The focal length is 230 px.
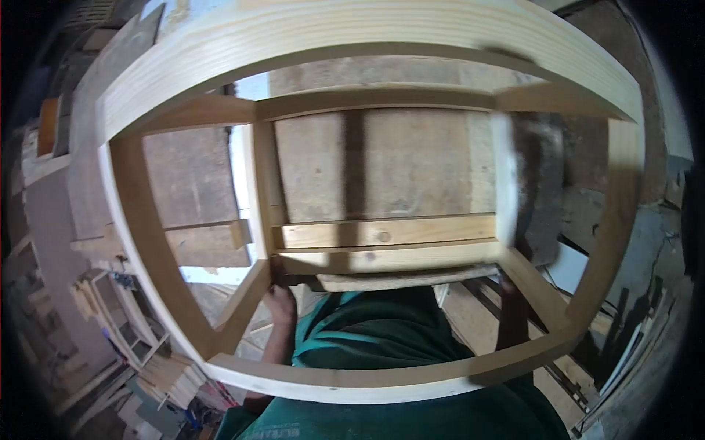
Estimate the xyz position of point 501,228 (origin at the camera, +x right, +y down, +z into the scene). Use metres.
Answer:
(0.253, 0.009, 0.328)

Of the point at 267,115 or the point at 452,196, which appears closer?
the point at 267,115

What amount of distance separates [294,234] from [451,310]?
3.679 ft

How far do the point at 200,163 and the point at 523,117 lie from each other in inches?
23.97

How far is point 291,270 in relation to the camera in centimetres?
37.4

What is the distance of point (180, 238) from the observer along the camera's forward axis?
1.208 ft

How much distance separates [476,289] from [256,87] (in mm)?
1132

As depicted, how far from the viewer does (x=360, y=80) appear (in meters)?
0.317

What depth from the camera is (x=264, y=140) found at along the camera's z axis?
340mm

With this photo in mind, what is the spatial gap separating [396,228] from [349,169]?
12.0 centimetres

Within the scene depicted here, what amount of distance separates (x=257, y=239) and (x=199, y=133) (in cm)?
23.7

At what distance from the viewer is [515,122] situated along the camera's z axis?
30.5 cm

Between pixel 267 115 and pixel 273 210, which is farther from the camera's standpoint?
pixel 273 210

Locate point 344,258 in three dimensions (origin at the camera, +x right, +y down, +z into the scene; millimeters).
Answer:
(-13, 55, 359)

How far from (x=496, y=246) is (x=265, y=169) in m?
0.414

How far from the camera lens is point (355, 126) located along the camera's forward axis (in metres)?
0.333

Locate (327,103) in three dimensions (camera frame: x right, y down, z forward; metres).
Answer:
(-0.038, -0.185, 0.317)

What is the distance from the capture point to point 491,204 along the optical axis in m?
0.354

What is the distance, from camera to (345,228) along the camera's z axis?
0.362 m

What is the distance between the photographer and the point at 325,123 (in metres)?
0.333
